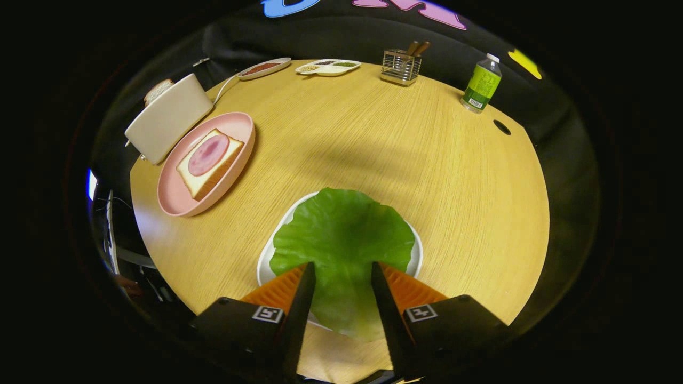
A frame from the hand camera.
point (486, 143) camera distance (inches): 9.0
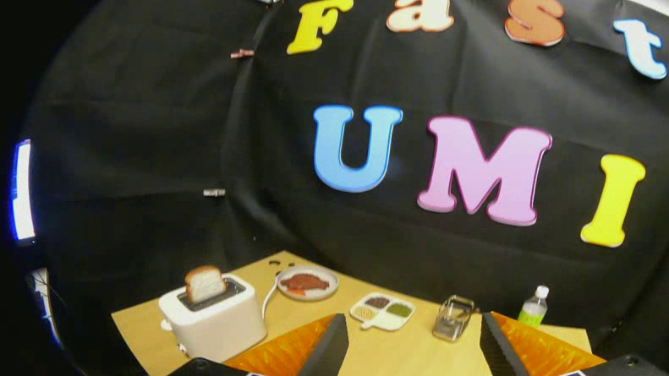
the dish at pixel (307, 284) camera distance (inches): 33.0
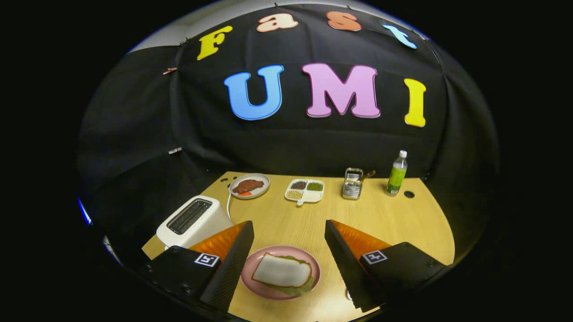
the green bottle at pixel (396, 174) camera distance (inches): 17.6
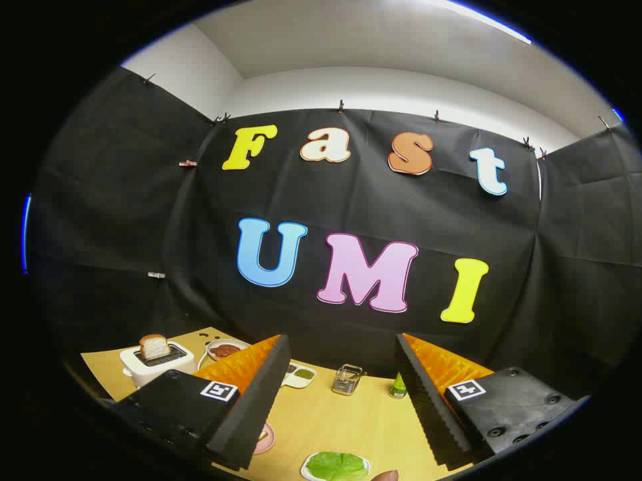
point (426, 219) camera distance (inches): 29.8
